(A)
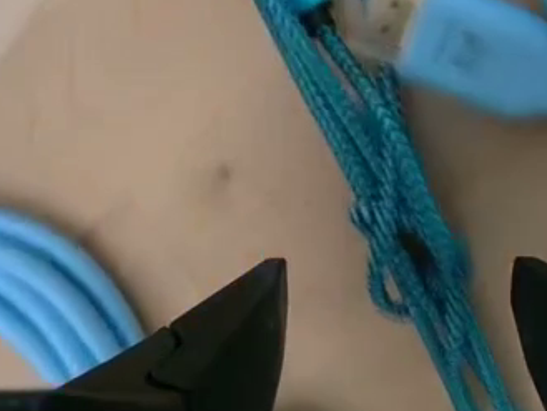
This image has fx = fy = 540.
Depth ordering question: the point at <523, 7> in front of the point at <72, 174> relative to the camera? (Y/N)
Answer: Y
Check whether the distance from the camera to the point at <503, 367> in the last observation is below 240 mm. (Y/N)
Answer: Y
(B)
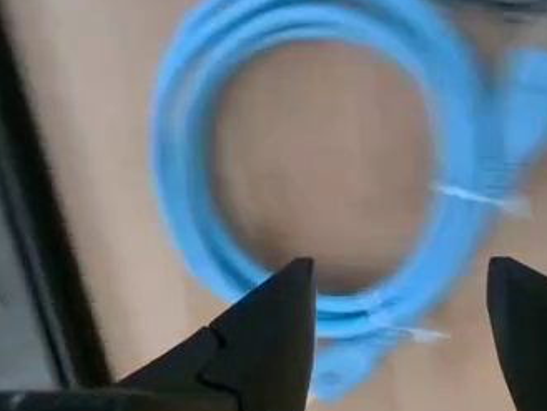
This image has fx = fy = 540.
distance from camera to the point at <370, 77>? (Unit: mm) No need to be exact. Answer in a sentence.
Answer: Measured from the camera, the point at <370, 77> is 184 mm away.
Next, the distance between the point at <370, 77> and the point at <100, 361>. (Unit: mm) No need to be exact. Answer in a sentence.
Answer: From the point at <370, 77> to the point at <100, 361> it is 209 mm.
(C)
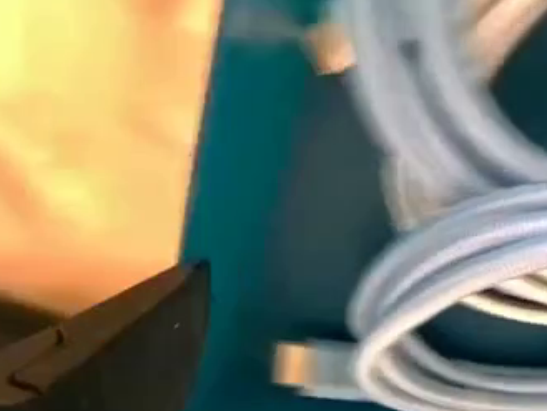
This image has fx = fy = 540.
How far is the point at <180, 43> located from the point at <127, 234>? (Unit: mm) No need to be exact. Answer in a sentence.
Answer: The segment joining the point at <180, 43> and the point at <127, 234> has a length of 80 mm.
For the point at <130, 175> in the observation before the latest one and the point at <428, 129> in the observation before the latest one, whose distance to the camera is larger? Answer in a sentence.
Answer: Between the point at <428, 129> in the observation before the latest one and the point at <130, 175> in the observation before the latest one, the one that lies farther from the camera is the point at <130, 175> in the observation before the latest one.
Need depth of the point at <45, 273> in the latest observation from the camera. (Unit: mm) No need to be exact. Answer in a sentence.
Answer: The image puts the point at <45, 273> in the latest observation at a depth of 234 mm.
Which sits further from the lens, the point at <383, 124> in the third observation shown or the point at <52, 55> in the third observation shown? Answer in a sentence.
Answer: Comparing the point at <383, 124> in the third observation shown and the point at <52, 55> in the third observation shown, the more distant object is the point at <52, 55> in the third observation shown.
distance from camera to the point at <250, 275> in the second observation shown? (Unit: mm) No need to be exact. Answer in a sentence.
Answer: From where the picture was taken, the point at <250, 275> in the second observation shown is about 216 mm away.
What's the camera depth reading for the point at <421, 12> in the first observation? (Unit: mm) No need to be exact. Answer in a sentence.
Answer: The camera depth at the point at <421, 12> in the first observation is 98 mm.
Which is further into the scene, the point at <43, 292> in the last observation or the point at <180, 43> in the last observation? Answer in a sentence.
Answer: Seen from the camera, of the point at <43, 292> in the last observation and the point at <180, 43> in the last observation the further one is the point at <43, 292> in the last observation.
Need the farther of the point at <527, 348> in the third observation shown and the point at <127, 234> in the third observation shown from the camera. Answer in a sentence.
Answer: Ranking the point at <527, 348> in the third observation shown and the point at <127, 234> in the third observation shown by depth, the farther comes out as the point at <127, 234> in the third observation shown.
